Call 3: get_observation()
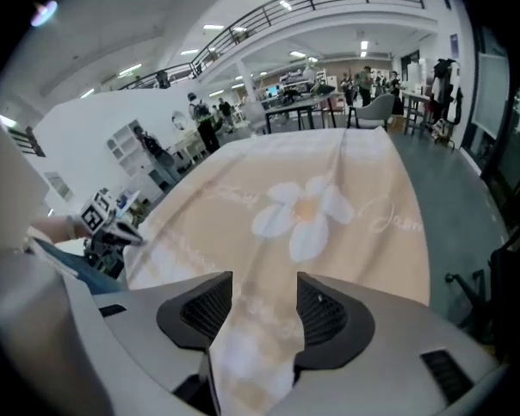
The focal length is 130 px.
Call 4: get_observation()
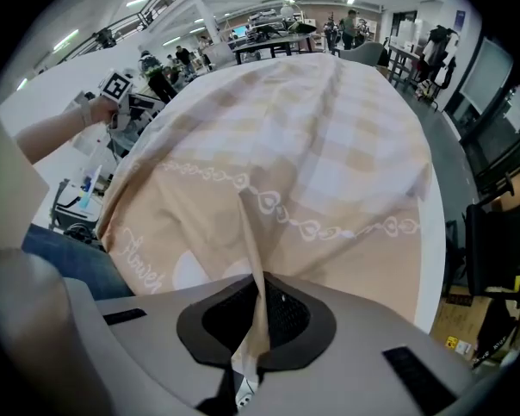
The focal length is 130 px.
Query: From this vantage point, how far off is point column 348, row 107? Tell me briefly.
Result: 0.15 m.
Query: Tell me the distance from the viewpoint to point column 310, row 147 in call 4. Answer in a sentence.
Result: I'd estimate 0.14 m.
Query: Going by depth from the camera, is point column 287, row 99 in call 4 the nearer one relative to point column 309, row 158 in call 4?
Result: no
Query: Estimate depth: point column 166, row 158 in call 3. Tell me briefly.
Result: Estimated at 2.48 m.
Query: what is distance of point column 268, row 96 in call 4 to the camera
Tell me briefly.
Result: Depth: 0.20 m.
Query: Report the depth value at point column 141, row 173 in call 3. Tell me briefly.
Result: Around 2.47 m.
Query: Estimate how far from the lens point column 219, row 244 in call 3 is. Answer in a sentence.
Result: It's 0.22 m away.
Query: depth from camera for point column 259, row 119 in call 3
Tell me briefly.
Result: 2.52 m or so.
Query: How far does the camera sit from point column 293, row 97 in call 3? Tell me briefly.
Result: Looks like 1.25 m.
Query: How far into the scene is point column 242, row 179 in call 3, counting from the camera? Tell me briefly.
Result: 0.34 m.
